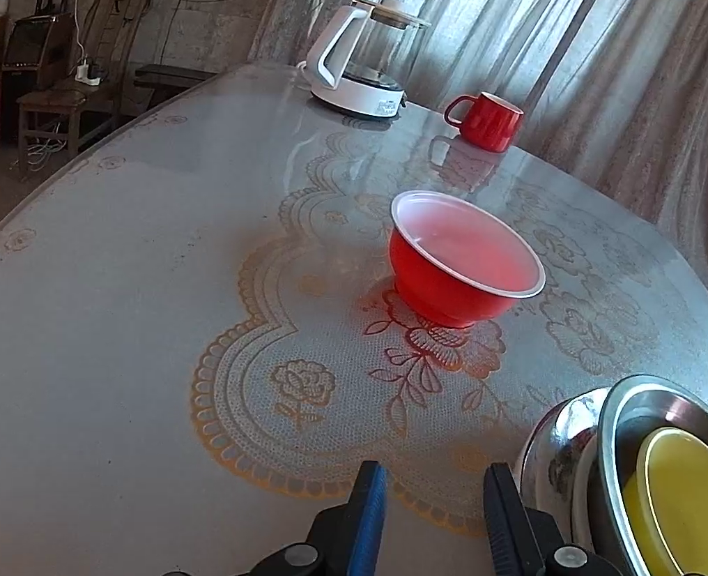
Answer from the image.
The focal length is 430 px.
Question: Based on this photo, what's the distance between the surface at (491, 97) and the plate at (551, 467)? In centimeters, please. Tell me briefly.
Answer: Straight-line distance, the surface at (491, 97) to the plate at (551, 467): 64 cm.

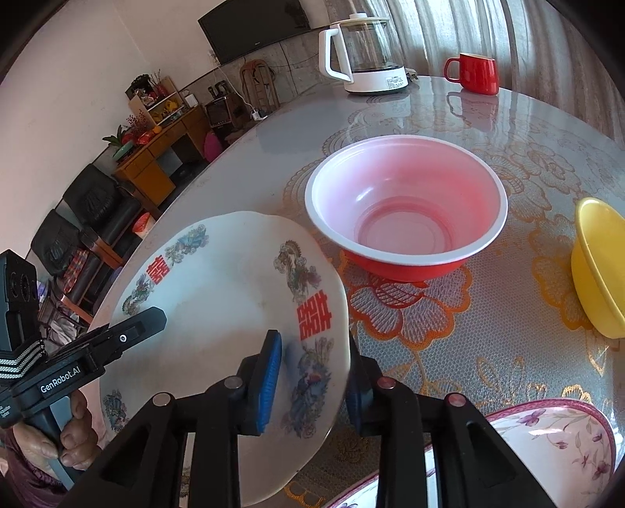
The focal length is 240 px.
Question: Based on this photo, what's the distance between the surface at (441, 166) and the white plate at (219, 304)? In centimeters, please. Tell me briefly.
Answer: Straight-line distance, the surface at (441, 166) to the white plate at (219, 304): 18 cm.

